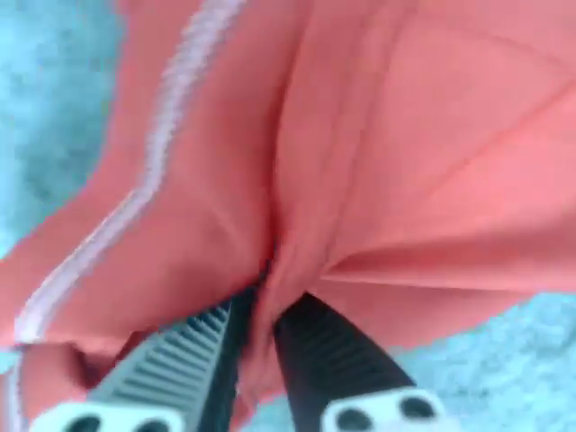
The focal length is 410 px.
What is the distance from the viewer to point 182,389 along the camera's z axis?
0.082 m

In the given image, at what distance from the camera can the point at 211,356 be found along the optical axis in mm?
92

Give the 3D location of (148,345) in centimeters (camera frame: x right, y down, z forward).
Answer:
(-2.9, 3.0, 9.2)

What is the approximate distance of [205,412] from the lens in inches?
3.11

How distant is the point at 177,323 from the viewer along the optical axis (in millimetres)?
101

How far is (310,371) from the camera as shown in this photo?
0.088 m

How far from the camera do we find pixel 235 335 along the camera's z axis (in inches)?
4.21

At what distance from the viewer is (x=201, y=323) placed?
102mm

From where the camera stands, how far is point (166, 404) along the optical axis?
7.8cm

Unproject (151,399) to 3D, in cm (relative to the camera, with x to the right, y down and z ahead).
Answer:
(-2.5, 3.6, 7.9)

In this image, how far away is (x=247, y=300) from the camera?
12.0 cm
